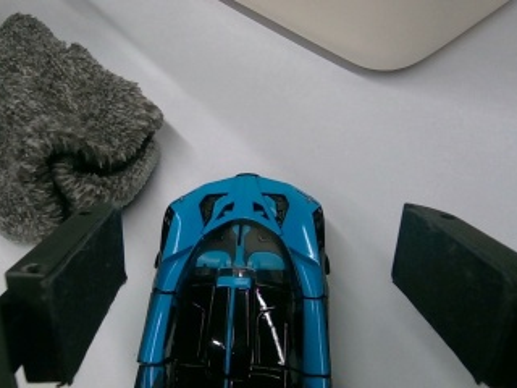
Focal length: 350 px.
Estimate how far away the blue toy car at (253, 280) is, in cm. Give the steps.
Physical size ≈ 6.5 cm
Edges: (154, 280), (325, 280)
Apparent size = 325 - 154 = 171 px
Depth = focal length · physical size / apparent size = 350 · 6.5 / 171 = 13.3 cm
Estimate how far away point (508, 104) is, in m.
0.197
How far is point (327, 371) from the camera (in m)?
0.113
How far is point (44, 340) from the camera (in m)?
0.066
